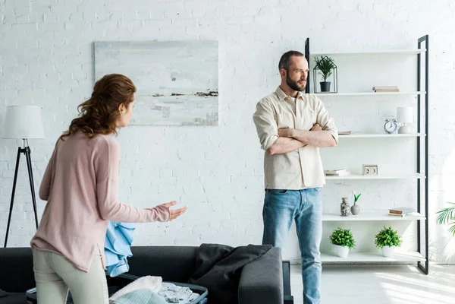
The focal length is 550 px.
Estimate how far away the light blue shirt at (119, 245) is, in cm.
255.9
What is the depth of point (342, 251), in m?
4.83
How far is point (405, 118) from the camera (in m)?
4.78
